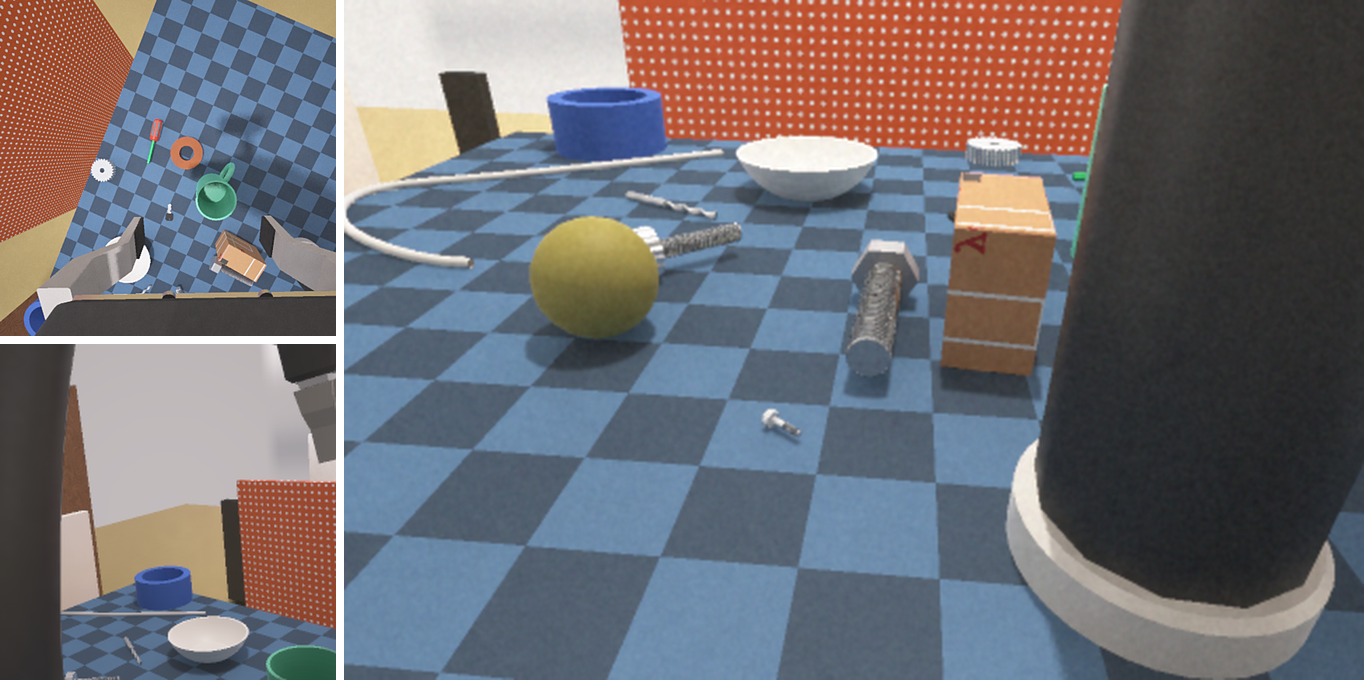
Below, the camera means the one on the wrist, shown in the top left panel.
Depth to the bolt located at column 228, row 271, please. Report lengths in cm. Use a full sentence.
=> The estimated depth of the bolt located at column 228, row 271 from the camera is 38.1 centimetres.
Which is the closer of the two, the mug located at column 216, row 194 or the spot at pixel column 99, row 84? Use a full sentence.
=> When the mug located at column 216, row 194 and the spot at pixel column 99, row 84 are compared by distance to the camera, the closer is the mug located at column 216, row 194.
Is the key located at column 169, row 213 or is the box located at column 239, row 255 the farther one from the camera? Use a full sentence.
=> As for the key located at column 169, row 213 and the box located at column 239, row 255, the farther away is the key.
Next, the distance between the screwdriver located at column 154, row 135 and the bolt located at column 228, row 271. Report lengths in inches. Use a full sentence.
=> The distance separating the screwdriver located at column 154, row 135 and the bolt located at column 228, row 271 is roughly 13.5 inches.
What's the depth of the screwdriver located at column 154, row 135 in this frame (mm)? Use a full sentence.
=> Looking through the camera, the screwdriver located at column 154, row 135 is about 389 millimetres away.
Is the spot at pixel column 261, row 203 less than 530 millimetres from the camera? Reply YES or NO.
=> YES
